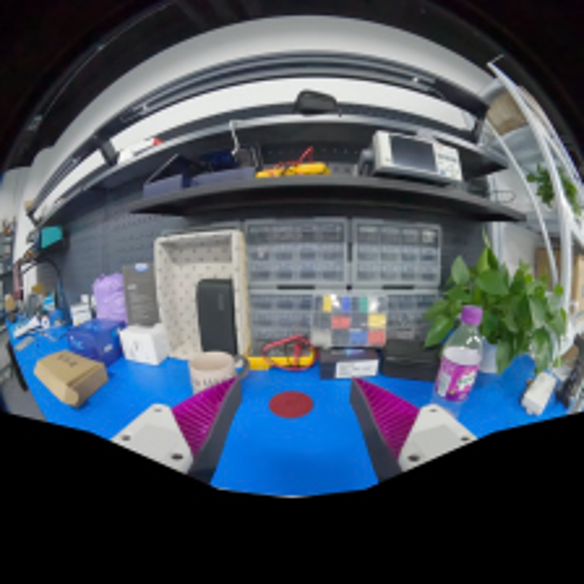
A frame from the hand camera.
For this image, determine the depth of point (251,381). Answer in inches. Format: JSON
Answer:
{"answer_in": 19.7}
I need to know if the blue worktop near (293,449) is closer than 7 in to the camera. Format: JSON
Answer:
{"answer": false}
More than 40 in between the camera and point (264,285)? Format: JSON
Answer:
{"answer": false}
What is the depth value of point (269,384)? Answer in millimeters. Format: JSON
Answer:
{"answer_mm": 489}
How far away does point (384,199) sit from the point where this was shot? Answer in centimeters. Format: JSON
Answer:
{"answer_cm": 55.6}
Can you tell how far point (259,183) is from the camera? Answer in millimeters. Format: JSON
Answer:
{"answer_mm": 434}
